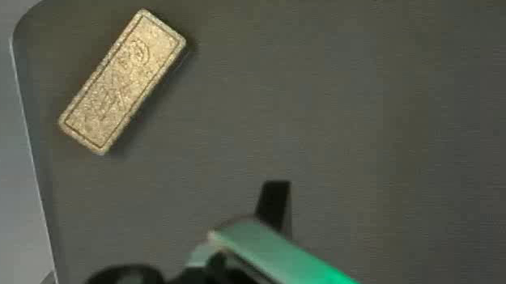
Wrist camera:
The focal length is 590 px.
<question>how wide would u say the eraser at (123, 82) is
(Unit: centimetres)</question>
<answer>4.9 centimetres</answer>
<question>How long would a straight line from the seat at (378, 133) to the eraser at (123, 82) be? (Unit: centimetres)</question>
<answer>22.5 centimetres or so.</answer>
<question>real length of the eraser at (123, 82)? (Unit: centimetres)</question>
<answer>Best guess, 12.9 centimetres.</answer>
